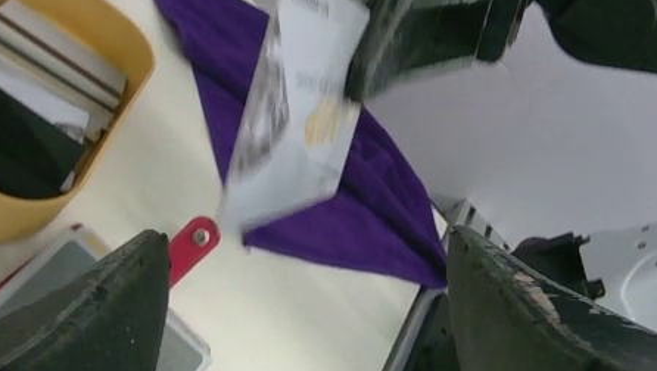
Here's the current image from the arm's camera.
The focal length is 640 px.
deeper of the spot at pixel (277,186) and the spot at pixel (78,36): spot at pixel (78,36)
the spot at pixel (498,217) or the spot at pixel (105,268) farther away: spot at pixel (498,217)
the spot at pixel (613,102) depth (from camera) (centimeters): 66.7
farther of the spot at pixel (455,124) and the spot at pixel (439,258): spot at pixel (455,124)
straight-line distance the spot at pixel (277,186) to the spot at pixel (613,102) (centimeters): 61.5
